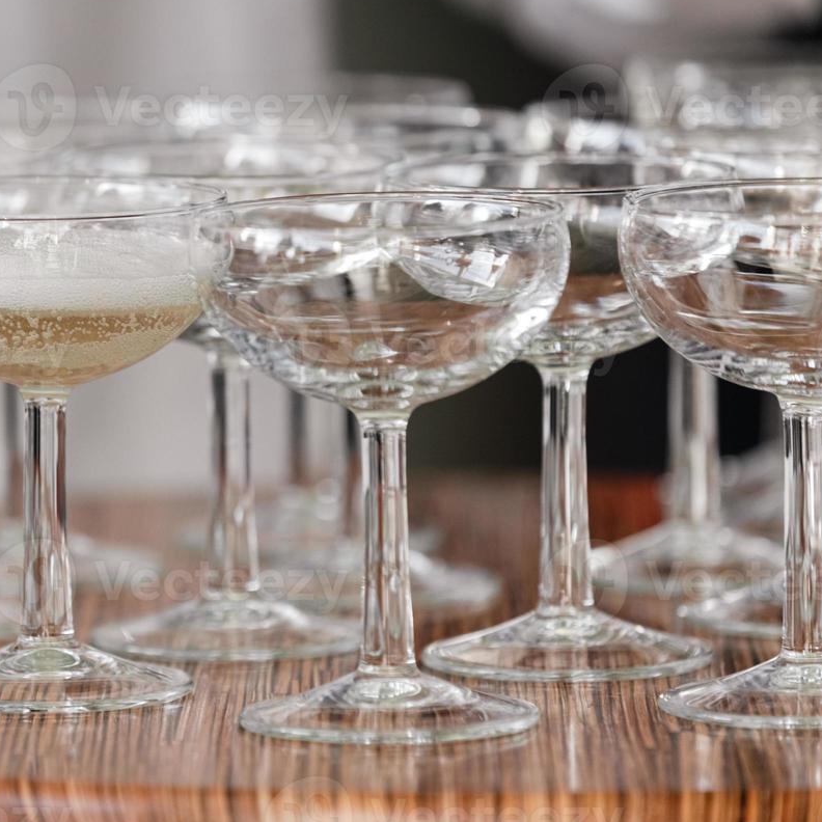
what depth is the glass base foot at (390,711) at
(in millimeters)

Looks like 804 mm.

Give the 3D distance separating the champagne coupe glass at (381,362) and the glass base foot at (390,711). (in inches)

About 4 in, straight-line.

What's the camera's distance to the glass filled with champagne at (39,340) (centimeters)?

Its depth is about 82 cm.

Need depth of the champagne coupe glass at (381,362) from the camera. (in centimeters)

About 79 cm.

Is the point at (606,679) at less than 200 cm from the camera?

Yes

